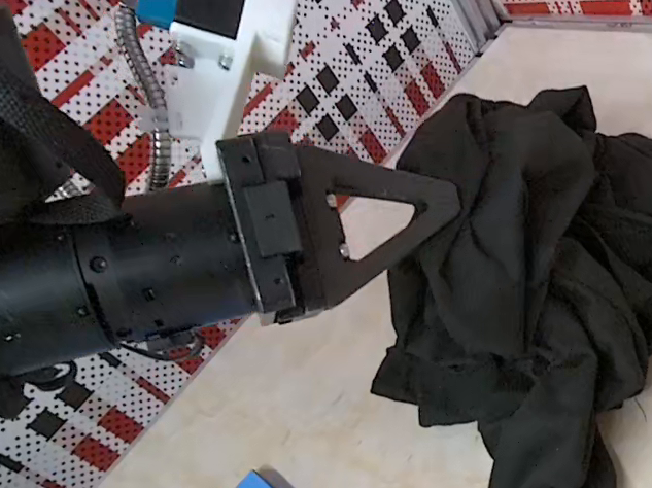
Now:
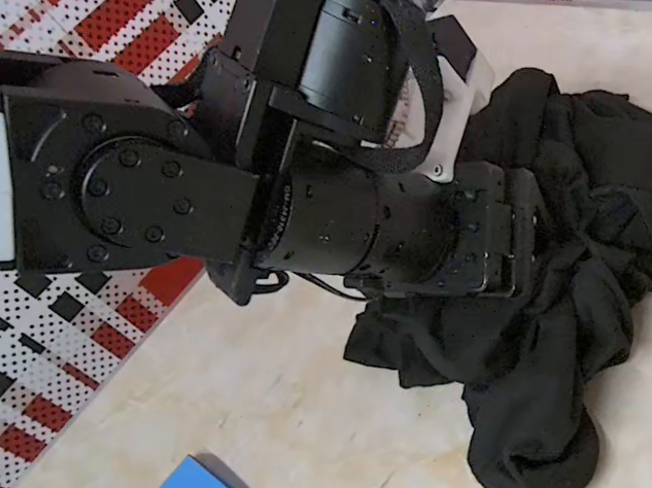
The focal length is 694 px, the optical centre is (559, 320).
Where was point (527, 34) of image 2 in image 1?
[586, 61]
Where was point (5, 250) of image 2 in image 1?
moved
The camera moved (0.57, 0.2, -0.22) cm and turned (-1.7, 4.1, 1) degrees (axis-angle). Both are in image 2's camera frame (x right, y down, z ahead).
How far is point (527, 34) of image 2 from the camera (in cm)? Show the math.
Match in image 1: (586, 61)
Lens distortion: small, but non-square pixels can throw off triangulation
Depth by eye ≈ 66.9 cm
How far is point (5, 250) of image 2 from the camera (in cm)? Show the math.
Match in image 1: it moved, so can't triangulate
Depth by eye ≈ 22.8 cm
